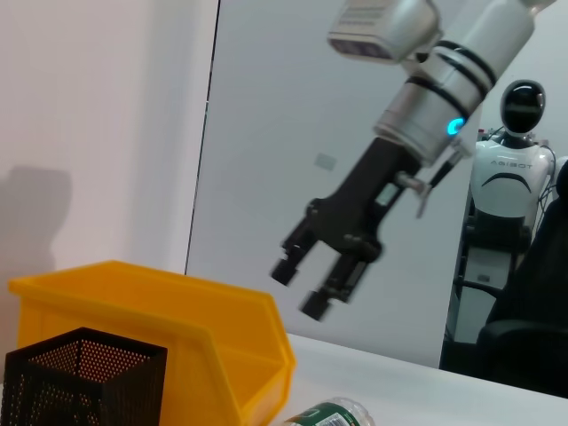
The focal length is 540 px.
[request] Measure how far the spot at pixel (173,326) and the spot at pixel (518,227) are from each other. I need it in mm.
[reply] 2100 millimetres.
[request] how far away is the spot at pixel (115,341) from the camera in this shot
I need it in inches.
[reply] 14.9 inches.
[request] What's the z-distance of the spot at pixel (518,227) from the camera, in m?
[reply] 2.210 metres.
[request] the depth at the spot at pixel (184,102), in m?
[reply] 0.774 metres.
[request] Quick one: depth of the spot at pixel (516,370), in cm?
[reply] 132.0 centimetres.
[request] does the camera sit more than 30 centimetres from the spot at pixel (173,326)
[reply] Yes.
